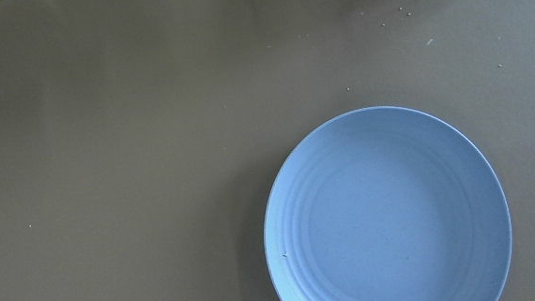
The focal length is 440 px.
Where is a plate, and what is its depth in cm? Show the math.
Position in the image: (388, 233)
Endpoints: (266, 219), (510, 219)
Apparent size = 510 - 266 = 244 px
Real size ≈ 22.4 cm
Depth = focal length · real size / apparent size = 440 · 22.4 / 244 = 40.4 cm
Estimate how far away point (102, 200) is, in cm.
39.3
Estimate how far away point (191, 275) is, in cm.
39.2
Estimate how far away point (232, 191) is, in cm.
40.5
